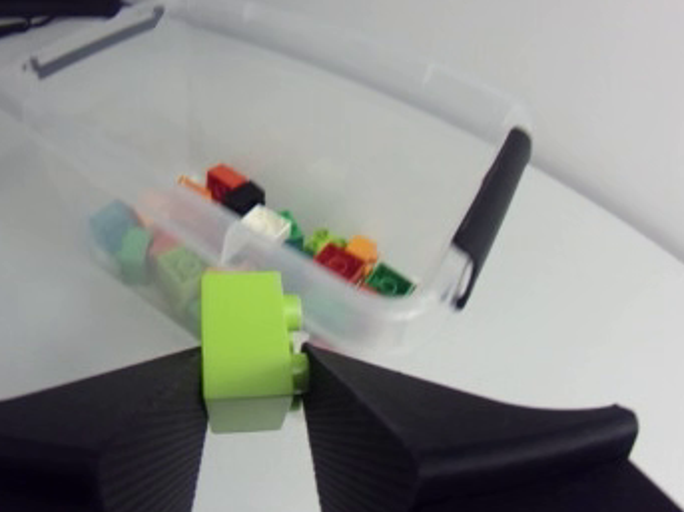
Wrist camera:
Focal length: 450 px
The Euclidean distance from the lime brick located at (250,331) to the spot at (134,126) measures 29.8 centimeters.
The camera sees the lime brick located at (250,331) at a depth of 9.3 centimeters.
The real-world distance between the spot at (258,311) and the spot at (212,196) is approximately 30.7 centimeters.
